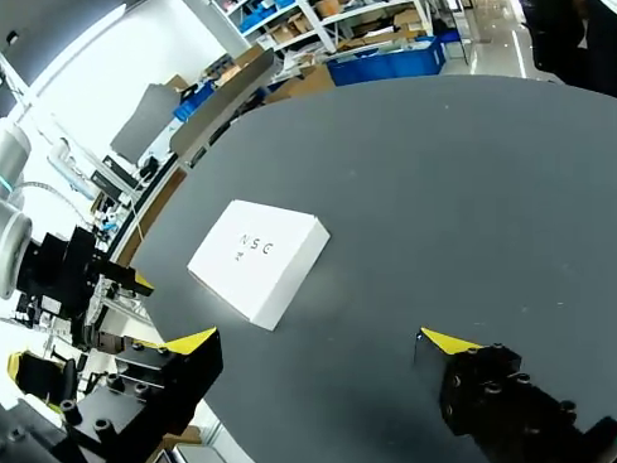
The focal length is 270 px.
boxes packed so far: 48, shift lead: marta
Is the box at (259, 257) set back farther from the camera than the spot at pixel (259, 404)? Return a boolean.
true

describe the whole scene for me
a white box with dark lettering sits on a big grey table, with black and yellow gripper fingers reaching in from the bottom of the view. part of another robot arm is off to the left. behind the table there are shelves full of stuff, cardboard boxes and a blue bin.

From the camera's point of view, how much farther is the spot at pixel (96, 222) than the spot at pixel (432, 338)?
1.553 m

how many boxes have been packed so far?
48 boxes

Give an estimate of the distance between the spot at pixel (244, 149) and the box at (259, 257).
0.452 m

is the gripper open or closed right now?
it's open

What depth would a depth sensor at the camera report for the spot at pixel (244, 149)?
0.680 m

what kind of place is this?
it looks like a workshop or lab with cluttered shelves in the background.

